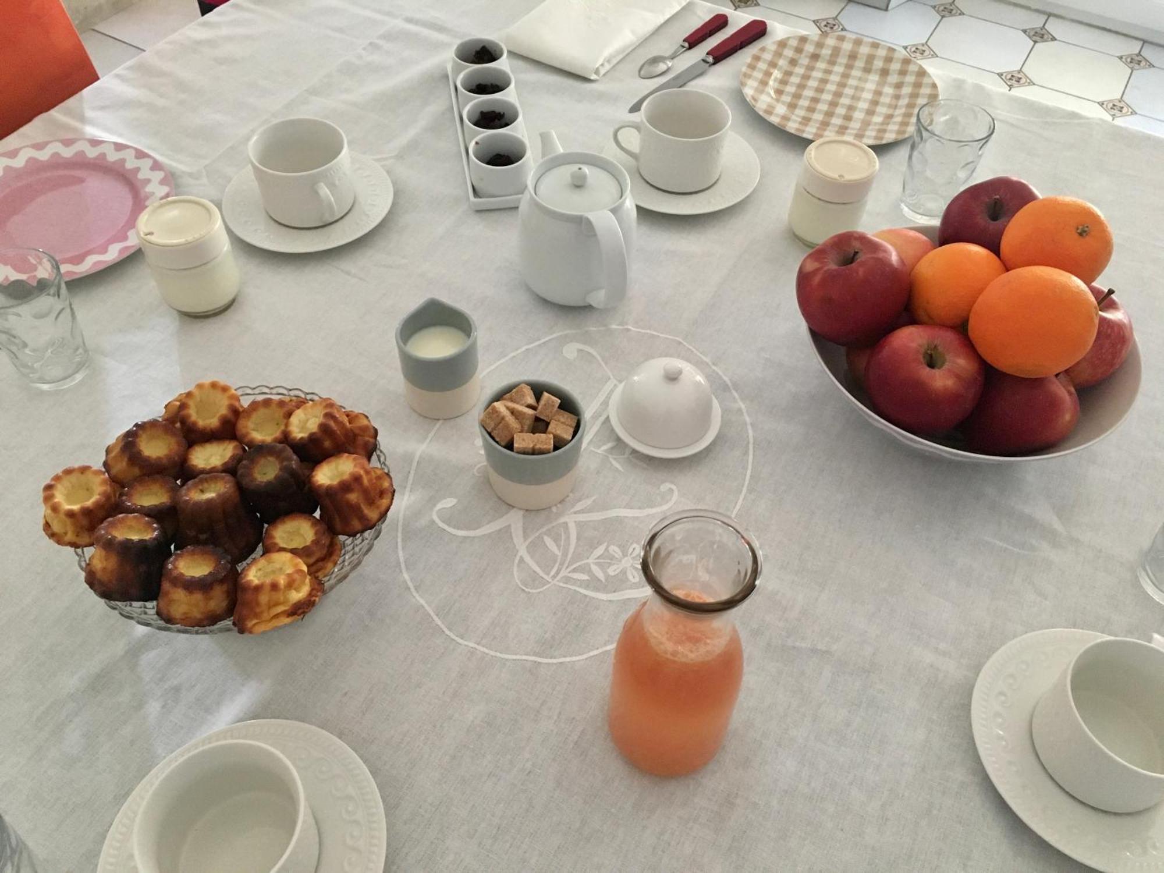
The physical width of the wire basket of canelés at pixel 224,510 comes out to 0.247m.
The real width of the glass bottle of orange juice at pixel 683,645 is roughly 0.079m.
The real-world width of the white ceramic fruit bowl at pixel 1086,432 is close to 0.244m.
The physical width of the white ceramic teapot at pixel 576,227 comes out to 0.101m.
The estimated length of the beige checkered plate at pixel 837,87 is 0.225m.
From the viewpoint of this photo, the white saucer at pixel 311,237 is 1.219m away.
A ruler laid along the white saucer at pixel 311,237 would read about 0.167m.
